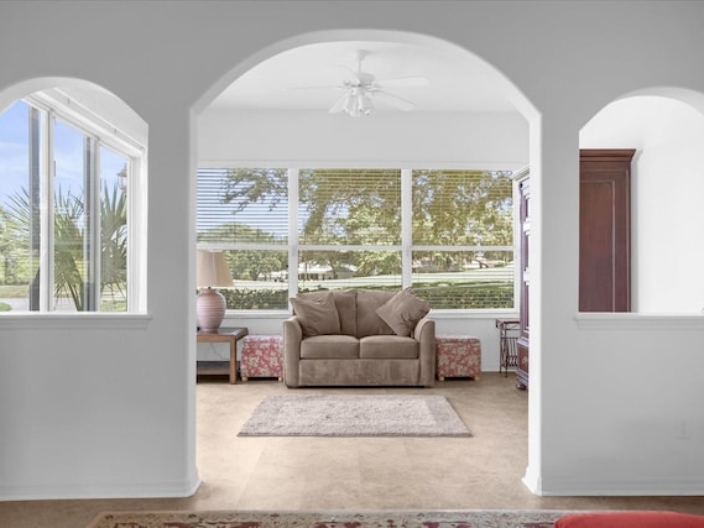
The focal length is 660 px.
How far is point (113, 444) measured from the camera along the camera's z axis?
3.47 meters

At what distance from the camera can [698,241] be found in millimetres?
4682

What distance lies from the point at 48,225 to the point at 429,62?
3497 millimetres

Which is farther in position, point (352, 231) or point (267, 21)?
point (352, 231)

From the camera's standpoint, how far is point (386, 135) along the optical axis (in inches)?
297

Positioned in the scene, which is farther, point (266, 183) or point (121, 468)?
point (266, 183)

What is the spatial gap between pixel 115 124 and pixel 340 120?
249cm

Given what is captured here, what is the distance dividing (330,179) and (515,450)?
13.7ft

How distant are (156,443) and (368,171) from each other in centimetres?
477

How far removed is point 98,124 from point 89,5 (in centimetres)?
266

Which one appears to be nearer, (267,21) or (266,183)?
(267,21)

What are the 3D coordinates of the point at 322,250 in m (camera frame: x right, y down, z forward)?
(-0.35, -0.16, 7.70)

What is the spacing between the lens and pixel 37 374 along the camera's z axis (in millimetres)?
3469

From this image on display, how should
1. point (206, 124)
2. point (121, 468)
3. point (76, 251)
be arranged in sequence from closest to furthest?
point (121, 468)
point (76, 251)
point (206, 124)

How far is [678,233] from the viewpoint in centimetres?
493

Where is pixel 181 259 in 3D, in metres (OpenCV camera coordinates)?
(-0.90, -0.03, 3.49)

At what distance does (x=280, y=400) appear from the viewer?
594 centimetres

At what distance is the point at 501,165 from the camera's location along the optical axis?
760cm

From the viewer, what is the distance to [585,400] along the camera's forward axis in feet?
11.6

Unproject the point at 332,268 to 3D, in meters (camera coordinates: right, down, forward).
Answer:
(-0.23, 0.06, 7.73)

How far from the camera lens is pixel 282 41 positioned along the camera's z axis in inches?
140

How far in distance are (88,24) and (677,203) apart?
4.19 m

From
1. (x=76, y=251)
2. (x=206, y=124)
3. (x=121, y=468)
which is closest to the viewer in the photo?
(x=121, y=468)
